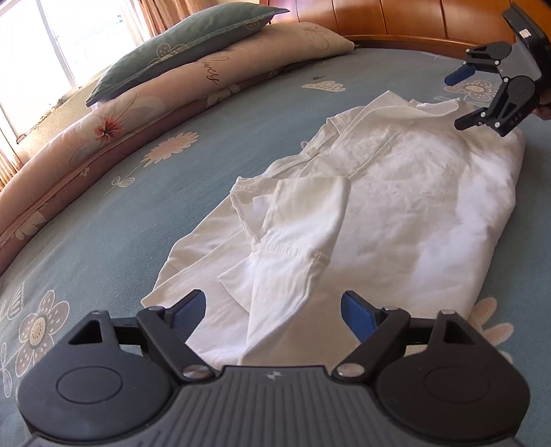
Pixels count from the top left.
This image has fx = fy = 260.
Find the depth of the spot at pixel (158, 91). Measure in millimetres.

640 mm

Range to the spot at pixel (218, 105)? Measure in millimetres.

732 mm

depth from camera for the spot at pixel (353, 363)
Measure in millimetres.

62 mm

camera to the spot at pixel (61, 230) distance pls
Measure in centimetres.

49 cm

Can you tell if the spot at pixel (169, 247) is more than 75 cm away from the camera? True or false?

false

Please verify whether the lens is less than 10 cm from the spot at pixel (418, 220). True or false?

false

